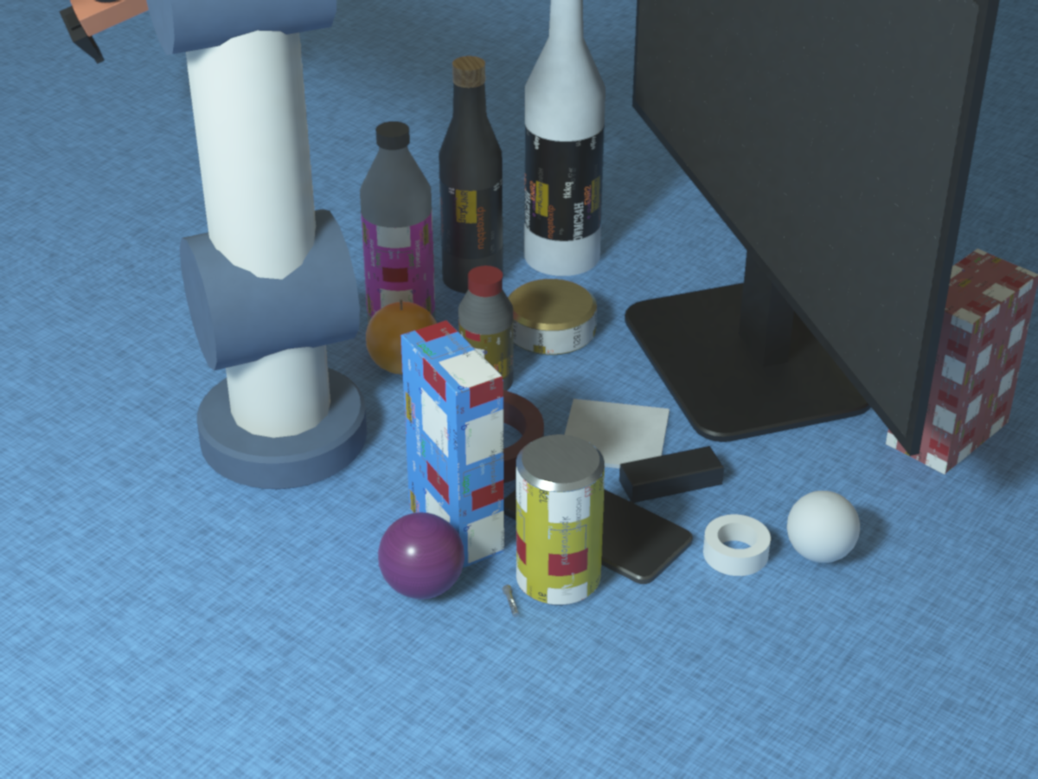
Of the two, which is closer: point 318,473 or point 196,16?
point 196,16

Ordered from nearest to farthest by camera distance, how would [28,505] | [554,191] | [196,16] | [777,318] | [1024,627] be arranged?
[196,16], [1024,627], [28,505], [777,318], [554,191]

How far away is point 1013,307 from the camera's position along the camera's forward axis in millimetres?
1419

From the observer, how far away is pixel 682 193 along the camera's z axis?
1844mm

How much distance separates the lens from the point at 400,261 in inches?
62.01

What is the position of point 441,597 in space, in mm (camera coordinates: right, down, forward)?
(-60, 161, 1344)

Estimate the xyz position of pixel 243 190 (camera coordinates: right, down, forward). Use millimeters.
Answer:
(-209, -150, 1311)

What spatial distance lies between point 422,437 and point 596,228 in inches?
16.86

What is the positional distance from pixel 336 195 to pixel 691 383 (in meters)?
0.494

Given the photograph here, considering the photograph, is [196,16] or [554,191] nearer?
[196,16]

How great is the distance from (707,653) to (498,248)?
1.735 ft

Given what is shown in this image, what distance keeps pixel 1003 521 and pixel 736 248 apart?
17.94 inches

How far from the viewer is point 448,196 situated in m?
1.632

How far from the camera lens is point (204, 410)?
1.479m

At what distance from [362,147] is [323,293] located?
0.585 metres

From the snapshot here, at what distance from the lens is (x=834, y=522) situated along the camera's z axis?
4.399 ft

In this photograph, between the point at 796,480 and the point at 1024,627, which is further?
the point at 796,480

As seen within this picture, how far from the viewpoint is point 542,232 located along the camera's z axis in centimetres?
169.1

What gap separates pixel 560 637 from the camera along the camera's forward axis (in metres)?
1.309

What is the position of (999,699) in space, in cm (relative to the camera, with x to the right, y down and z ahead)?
(34.9, 22.5, 125.9)

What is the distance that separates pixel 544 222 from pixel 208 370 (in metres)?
0.355

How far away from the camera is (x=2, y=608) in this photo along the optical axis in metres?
1.334

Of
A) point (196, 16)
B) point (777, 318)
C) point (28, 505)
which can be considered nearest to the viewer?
point (196, 16)
